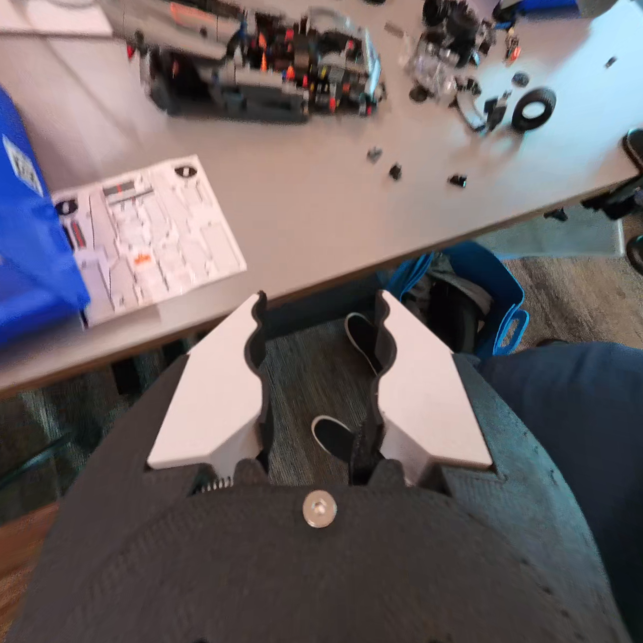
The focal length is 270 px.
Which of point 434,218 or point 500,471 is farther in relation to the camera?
point 434,218

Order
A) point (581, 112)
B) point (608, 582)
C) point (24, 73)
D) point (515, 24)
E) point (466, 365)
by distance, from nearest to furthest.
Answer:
point (466, 365) → point (608, 582) → point (24, 73) → point (581, 112) → point (515, 24)

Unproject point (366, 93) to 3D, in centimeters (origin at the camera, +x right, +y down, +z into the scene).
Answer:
(5.5, -28.2, 33.3)

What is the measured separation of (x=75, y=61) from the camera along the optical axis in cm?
31.8

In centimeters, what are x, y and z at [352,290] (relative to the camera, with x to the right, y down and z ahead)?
(12.9, -12.9, 113.8)

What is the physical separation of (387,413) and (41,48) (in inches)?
21.61

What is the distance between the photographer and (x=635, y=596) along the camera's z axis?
0.176 m

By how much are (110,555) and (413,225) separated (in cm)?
34.1

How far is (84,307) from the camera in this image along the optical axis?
0.253 meters

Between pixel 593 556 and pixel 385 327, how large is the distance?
7.3cm

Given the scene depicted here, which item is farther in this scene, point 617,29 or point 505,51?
point 617,29

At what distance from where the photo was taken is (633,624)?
172 millimetres

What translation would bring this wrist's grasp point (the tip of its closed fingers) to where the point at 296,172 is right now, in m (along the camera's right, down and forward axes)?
(-0.030, -0.159, 0.164)

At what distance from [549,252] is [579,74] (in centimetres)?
55.6

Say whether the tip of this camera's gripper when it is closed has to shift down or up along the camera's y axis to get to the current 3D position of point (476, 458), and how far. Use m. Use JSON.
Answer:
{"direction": "down", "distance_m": 0.047}

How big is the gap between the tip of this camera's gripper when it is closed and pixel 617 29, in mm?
734

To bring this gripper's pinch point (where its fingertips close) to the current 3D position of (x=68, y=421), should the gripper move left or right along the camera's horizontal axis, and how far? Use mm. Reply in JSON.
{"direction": "left", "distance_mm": 871}

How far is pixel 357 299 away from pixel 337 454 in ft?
1.972

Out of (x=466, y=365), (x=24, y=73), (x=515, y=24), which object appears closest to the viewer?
(x=466, y=365)

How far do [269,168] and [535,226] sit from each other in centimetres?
85.0

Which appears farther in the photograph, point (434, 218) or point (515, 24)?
point (515, 24)

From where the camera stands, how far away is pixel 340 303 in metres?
1.121

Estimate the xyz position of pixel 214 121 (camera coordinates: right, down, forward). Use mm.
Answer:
(-127, -237, 320)

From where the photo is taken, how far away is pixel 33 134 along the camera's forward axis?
0.952 ft

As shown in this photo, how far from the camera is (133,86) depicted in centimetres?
31.9

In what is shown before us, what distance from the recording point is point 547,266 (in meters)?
1.283

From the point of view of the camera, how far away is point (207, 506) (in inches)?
1.94
